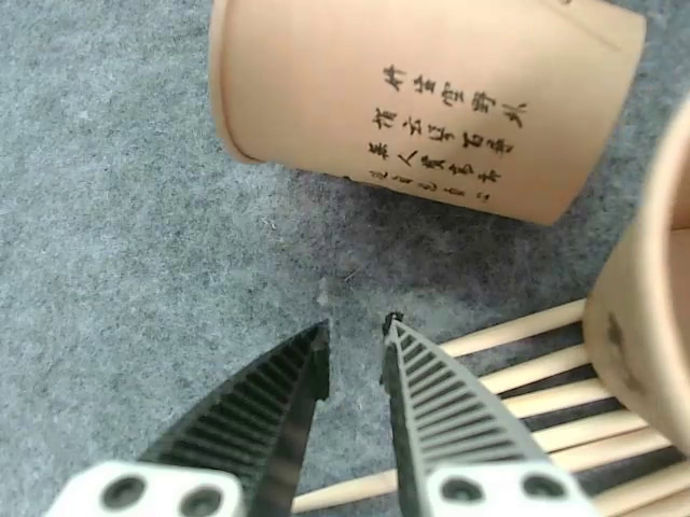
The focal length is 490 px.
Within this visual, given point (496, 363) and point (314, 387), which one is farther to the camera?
point (496, 363)

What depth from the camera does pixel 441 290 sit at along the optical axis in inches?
5.95

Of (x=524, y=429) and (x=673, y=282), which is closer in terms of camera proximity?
(x=524, y=429)

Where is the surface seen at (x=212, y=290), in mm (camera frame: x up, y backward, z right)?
(-12, -173, -47)

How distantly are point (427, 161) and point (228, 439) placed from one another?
0.239 feet

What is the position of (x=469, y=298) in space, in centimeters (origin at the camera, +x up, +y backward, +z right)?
(-1.3, -14.8, 3.8)

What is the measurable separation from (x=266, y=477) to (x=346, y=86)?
8.0 cm

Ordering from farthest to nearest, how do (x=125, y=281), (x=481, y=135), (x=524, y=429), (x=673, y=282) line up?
(x=125, y=281) → (x=673, y=282) → (x=481, y=135) → (x=524, y=429)

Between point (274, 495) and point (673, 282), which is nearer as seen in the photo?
point (274, 495)

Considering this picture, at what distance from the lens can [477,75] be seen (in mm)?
101

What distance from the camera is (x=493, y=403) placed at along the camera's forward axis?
0.092m

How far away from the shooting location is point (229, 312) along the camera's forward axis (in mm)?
169

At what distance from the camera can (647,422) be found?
12.1 cm

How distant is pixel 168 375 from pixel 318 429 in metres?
0.058

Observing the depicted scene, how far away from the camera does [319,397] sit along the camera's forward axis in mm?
123

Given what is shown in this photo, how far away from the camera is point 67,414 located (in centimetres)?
17.9

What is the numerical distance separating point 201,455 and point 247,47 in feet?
0.274

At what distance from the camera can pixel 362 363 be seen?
154 mm

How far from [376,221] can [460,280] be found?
33 millimetres

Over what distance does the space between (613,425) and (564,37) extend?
9.9cm

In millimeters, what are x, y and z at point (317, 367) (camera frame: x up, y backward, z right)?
(-27, -120, -7)

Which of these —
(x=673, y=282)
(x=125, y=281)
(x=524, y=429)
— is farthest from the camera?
(x=125, y=281)

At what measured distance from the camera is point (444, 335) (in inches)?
5.85
